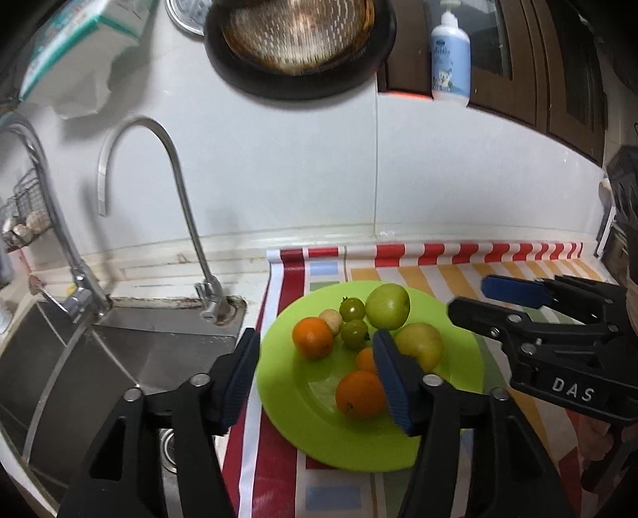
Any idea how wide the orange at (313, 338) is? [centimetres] 3.4 centimetres
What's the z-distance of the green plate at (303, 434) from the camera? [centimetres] 15.7 centimetres
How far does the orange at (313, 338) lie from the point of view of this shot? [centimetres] 21.3 centimetres
